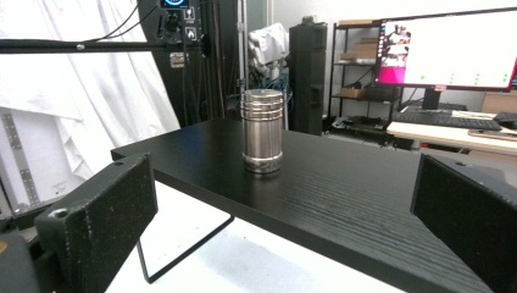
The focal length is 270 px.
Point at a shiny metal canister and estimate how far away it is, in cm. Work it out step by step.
Pixel: (262, 131)
Endpoints: (243, 131), (282, 131)
Size in pixels = 282 - 243 = 39 px
Actual size ≈ 3.9 cm
Depth = focal length · actual size / size in pixels = 270 · 3.9 / 39 = 27.0 cm
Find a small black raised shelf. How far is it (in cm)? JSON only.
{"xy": [342, 188], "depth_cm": 24.0}
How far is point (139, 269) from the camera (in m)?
0.43
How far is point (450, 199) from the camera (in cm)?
7.8
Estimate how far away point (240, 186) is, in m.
0.25
